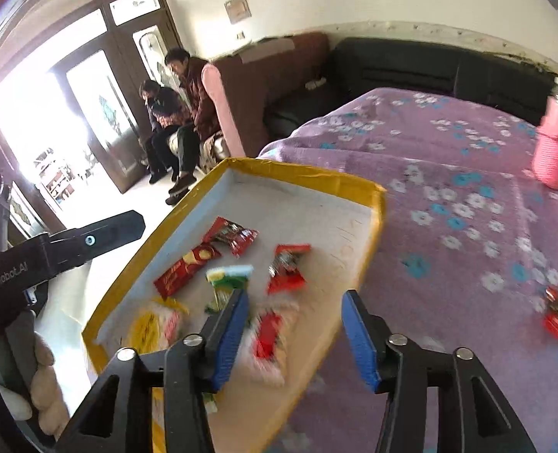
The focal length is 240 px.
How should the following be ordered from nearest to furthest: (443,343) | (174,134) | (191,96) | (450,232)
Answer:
(443,343)
(450,232)
(191,96)
(174,134)

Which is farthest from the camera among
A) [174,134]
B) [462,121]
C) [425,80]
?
[174,134]

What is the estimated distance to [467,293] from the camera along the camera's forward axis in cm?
16.0

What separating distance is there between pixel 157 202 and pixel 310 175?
2102 mm

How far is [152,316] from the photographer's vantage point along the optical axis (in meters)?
0.20

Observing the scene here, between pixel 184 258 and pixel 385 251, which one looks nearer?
pixel 385 251

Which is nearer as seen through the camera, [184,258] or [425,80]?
[184,258]

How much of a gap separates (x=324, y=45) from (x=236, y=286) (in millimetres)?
1815

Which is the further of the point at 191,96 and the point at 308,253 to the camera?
the point at 191,96

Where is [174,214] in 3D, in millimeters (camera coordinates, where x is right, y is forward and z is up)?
(-133, 279, 15)

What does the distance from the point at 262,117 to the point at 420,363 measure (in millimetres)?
1446

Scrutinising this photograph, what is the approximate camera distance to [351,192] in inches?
9.76

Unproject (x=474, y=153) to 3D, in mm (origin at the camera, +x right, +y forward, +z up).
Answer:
(321, 279, 126)

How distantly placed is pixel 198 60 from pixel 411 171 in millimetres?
1766

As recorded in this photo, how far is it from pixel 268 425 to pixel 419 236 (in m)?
0.23

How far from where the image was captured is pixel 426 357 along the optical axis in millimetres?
61

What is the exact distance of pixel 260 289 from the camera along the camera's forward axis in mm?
220

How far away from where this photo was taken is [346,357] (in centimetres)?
16.3

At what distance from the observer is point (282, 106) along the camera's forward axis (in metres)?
1.25

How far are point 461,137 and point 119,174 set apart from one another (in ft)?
10.58

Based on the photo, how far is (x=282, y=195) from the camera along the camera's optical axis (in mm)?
297

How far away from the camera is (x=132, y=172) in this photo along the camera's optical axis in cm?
257.5

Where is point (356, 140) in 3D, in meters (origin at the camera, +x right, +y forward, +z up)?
(0.123, 0.349, 0.139)
